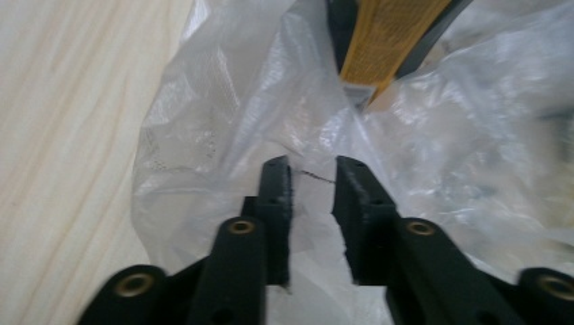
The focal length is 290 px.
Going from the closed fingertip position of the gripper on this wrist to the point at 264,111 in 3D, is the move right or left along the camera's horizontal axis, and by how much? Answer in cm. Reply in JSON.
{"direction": "left", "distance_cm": 2.2}

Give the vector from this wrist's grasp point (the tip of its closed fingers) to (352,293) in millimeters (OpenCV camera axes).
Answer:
(22, 55, 26)

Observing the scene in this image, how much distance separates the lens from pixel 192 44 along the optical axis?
0.182m

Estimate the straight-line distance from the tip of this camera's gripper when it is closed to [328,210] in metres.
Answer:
0.042

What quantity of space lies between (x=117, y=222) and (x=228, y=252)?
5.24 inches

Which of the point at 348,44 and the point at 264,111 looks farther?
the point at 264,111

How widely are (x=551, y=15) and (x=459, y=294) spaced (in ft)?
0.665

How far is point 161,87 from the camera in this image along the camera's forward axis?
178mm

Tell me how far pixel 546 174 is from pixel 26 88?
0.306 metres

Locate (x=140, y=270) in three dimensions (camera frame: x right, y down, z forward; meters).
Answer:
(-0.030, 0.022, 0.059)

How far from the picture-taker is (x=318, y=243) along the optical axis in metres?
0.148

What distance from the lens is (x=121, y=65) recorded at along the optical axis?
18.3cm

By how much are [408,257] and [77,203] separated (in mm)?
179

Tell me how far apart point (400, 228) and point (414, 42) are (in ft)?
0.218

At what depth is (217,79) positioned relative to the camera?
0.173m

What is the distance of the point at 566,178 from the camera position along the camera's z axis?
0.501 feet

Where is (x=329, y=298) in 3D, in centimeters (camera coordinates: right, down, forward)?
(2.1, 6.6, 14.2)

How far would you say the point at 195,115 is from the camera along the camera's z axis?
0.170 meters

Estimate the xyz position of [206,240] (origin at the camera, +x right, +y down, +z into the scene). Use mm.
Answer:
(-42, 40, 152)

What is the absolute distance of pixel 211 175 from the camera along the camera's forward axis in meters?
0.162

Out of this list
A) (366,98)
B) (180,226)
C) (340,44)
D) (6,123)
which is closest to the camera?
(340,44)

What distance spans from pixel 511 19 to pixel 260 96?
151 mm

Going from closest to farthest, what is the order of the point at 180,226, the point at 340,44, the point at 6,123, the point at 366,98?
1. the point at 340,44
2. the point at 366,98
3. the point at 180,226
4. the point at 6,123

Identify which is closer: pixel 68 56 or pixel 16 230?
pixel 16 230

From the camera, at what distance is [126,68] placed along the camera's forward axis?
0.600ft

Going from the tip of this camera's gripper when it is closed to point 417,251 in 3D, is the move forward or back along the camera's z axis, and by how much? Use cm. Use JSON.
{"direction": "back", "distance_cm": 5.2}

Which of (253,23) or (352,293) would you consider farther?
(253,23)
